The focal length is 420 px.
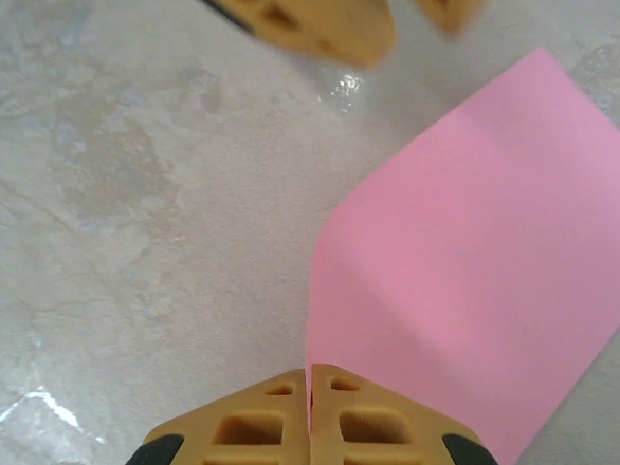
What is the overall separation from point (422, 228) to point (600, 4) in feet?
0.566

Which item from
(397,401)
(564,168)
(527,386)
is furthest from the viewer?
(564,168)

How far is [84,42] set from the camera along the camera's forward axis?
0.203 m

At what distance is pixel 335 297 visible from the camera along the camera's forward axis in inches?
6.14

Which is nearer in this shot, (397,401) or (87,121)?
(397,401)

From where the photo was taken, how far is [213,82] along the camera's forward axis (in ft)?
0.638

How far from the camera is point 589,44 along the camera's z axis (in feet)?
0.691

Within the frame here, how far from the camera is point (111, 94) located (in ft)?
0.625

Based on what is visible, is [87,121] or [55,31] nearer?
[87,121]

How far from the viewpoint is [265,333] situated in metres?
0.150

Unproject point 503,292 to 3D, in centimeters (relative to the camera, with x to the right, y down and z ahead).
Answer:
(7.3, 2.3, 15.7)

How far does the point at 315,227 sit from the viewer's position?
0.167 meters

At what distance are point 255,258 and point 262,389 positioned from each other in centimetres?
8.5

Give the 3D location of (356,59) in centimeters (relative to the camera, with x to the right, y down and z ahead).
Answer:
(1.3, -4.7, 11.3)

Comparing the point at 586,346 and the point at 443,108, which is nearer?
the point at 586,346

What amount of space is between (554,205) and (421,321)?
0.077 metres

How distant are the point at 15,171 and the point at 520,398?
215mm

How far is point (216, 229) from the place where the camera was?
16.5 centimetres

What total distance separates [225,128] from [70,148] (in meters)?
0.067

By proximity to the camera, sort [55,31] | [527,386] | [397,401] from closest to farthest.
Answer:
[397,401]
[527,386]
[55,31]

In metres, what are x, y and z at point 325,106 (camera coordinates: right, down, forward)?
(0.007, -0.058, 0.191)

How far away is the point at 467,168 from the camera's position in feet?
0.584

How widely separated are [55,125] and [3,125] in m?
0.022
